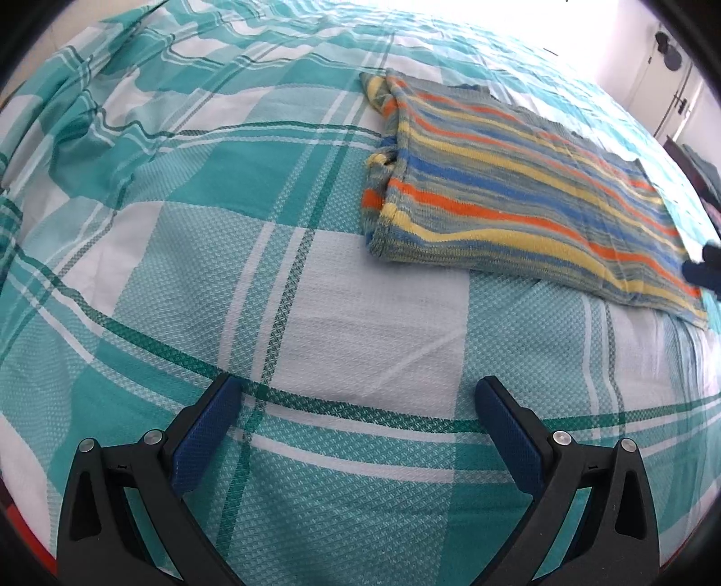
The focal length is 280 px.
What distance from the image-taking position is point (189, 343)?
0.305ft

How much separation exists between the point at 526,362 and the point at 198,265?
14.6 centimetres

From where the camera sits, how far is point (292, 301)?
105 mm

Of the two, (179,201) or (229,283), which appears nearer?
(229,283)

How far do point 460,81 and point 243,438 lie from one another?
39.4 cm

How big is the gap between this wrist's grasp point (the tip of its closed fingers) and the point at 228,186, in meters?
0.122

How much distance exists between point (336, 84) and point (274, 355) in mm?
244

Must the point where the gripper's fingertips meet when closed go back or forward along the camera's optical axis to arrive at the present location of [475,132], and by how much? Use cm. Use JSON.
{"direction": "forward", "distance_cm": 3.7}

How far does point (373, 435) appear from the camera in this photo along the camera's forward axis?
0.083 metres

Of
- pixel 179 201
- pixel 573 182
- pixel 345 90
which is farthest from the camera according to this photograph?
pixel 345 90

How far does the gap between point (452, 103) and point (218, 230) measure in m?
0.229

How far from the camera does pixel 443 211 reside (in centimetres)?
12.6

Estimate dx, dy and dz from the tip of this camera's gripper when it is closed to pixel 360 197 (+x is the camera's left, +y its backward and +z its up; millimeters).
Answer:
(-2, -2, 86)

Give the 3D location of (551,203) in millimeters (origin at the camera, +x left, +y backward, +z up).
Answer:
(-123, -137, 61)

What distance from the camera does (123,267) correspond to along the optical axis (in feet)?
0.351

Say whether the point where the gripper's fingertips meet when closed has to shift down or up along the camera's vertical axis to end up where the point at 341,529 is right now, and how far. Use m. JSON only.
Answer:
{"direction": "down", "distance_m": 0.037}

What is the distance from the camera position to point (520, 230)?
0.384 ft

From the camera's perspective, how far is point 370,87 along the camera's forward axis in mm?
191

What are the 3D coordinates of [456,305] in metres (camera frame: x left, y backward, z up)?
(-0.040, -0.107, -0.002)

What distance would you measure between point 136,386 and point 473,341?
0.441ft

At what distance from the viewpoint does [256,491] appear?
0.231 feet

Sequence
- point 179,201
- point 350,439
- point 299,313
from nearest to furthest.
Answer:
point 350,439 → point 299,313 → point 179,201

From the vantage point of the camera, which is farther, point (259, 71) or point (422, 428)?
point (259, 71)

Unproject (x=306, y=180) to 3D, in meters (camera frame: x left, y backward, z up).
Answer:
(0.027, -0.138, 0.063)

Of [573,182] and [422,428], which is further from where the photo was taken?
[573,182]

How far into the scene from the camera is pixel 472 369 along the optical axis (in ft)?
0.310
